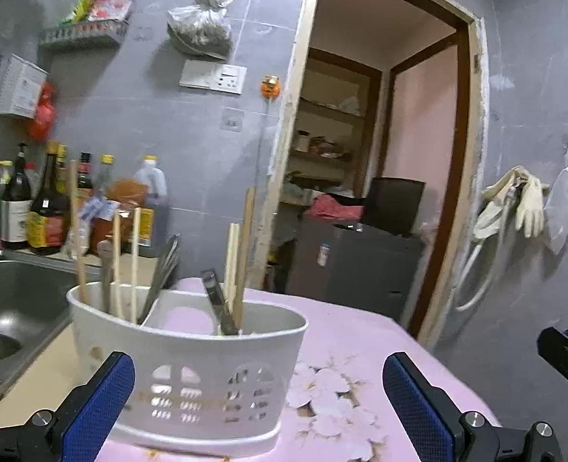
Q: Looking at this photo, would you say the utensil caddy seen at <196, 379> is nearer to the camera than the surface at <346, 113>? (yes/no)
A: yes
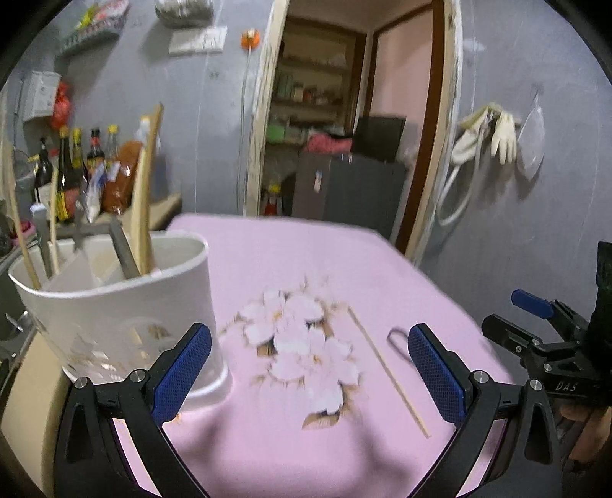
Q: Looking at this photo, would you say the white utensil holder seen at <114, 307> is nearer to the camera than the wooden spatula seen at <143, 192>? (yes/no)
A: yes
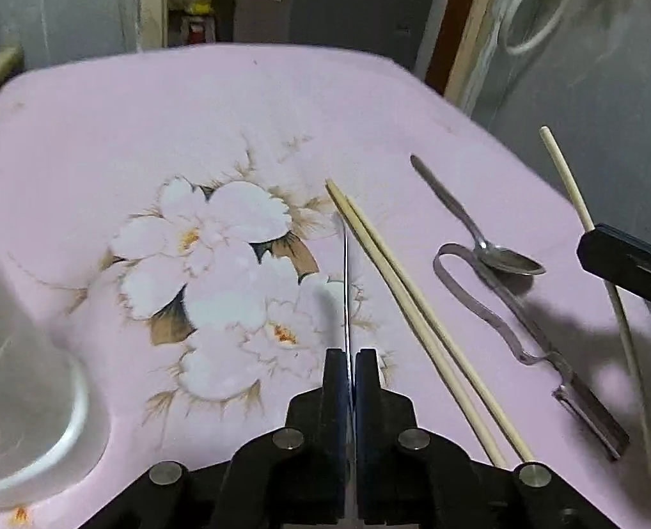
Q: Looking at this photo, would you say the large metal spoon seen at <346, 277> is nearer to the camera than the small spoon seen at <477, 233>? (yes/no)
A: yes
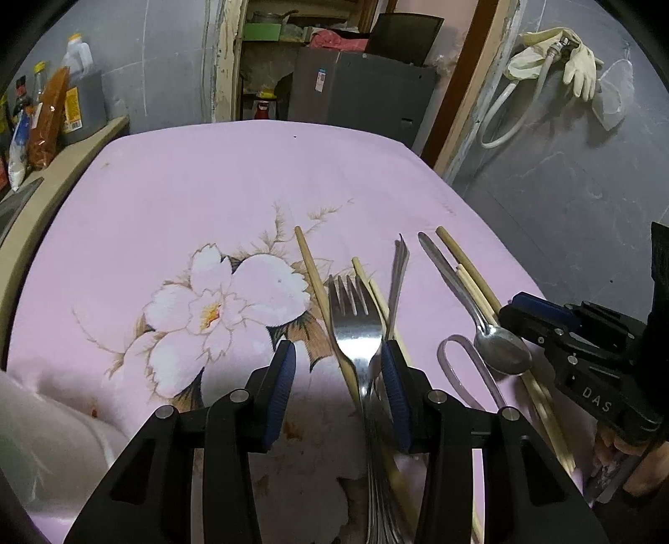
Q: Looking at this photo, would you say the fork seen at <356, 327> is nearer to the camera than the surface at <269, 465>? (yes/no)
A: no
